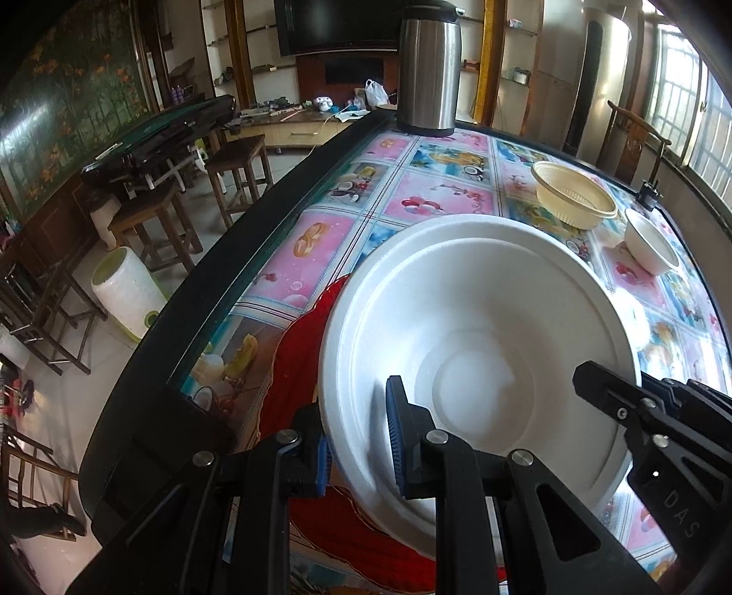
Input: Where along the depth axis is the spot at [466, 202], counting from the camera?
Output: 313 mm.
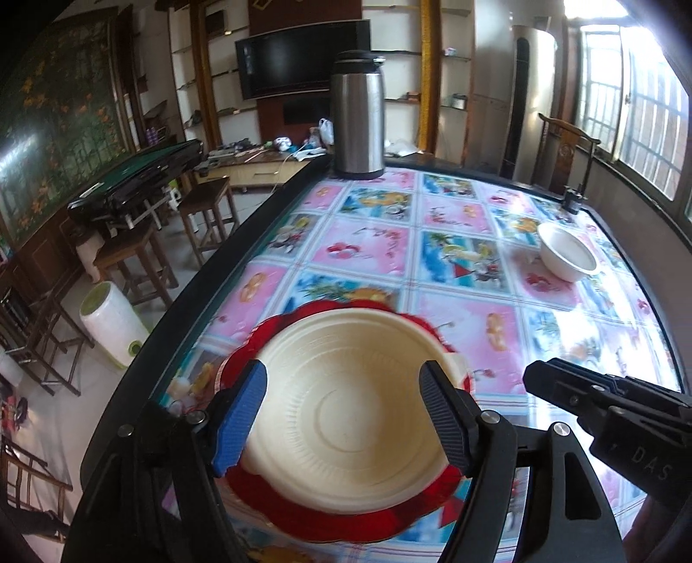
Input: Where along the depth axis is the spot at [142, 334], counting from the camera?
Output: 1056 mm.
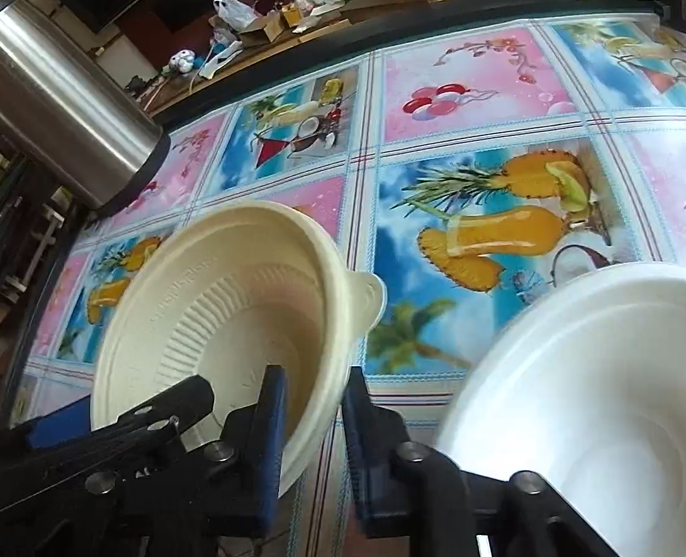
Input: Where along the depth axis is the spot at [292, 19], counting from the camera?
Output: 1516 mm.
